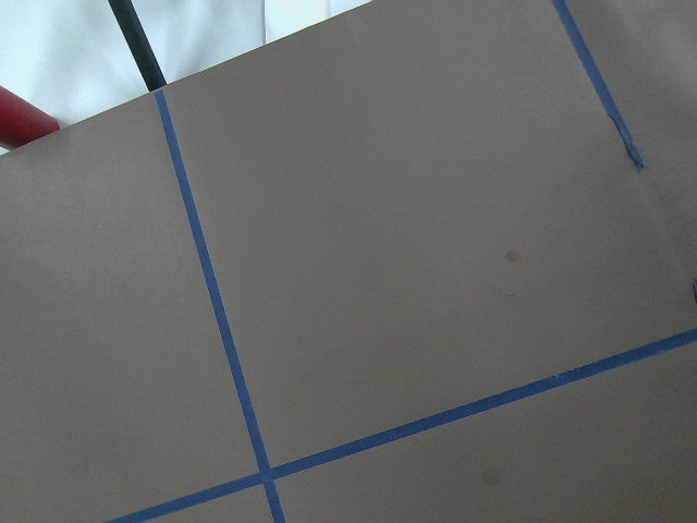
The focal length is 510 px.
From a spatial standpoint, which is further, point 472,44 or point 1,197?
point 1,197

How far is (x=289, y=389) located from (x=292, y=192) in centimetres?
18.7

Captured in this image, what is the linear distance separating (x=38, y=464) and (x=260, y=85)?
0.432m

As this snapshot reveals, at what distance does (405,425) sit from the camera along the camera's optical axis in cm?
44.3

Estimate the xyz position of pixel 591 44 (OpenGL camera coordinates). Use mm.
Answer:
(226, 205, -470)

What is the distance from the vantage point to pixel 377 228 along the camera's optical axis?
1.555 feet

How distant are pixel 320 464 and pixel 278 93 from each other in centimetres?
35.9

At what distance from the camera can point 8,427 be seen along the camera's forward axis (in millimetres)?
499

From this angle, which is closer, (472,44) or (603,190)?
(603,190)

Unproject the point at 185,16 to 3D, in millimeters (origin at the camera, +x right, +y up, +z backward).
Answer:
(-210, 319, -651)

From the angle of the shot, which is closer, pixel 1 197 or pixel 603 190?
pixel 603 190

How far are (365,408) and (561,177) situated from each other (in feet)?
0.891

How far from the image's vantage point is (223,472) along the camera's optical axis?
46.1 centimetres

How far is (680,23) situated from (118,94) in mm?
630

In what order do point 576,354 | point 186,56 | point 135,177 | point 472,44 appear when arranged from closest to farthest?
point 576,354 → point 472,44 → point 135,177 → point 186,56

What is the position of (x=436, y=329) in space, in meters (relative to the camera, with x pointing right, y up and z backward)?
(0.078, -0.058, -0.452)

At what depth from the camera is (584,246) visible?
0.443 metres

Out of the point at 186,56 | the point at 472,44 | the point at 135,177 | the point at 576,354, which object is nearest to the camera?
the point at 576,354

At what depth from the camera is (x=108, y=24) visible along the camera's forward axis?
67.3cm

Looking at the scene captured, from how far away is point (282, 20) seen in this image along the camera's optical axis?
616 mm

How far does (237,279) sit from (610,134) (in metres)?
0.367

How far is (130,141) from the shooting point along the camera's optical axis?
0.528 metres

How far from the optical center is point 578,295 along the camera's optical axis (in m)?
0.438
